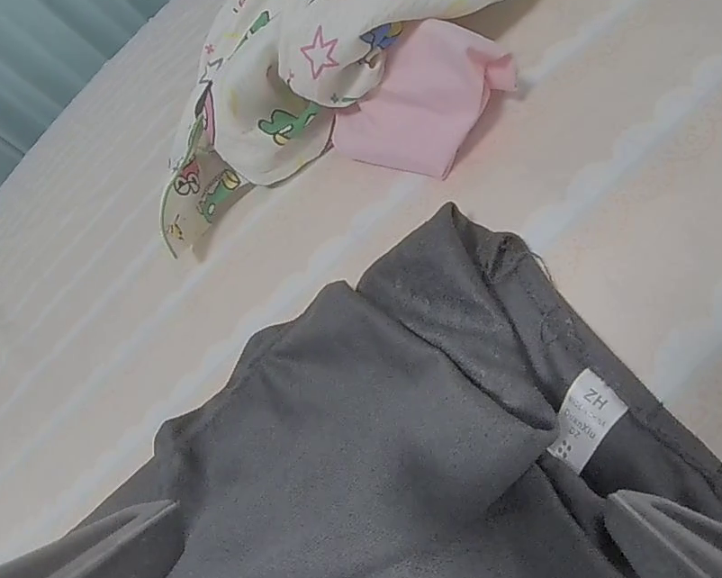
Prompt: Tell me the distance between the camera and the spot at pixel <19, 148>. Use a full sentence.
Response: Looking through the camera, the spot at pixel <19, 148> is about 130.9 centimetres away.

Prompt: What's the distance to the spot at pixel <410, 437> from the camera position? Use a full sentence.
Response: Relative to the camera, the spot at pixel <410, 437> sits at a depth of 16.2 centimetres.

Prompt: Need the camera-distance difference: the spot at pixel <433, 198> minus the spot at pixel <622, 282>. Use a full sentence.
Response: The depth of the spot at pixel <433, 198> exceeds that of the spot at pixel <622, 282> by 6.9 centimetres.

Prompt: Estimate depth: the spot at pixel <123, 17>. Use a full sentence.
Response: The spot at pixel <123, 17> is at a depth of 120.9 centimetres.

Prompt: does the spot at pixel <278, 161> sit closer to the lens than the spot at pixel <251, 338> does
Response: No

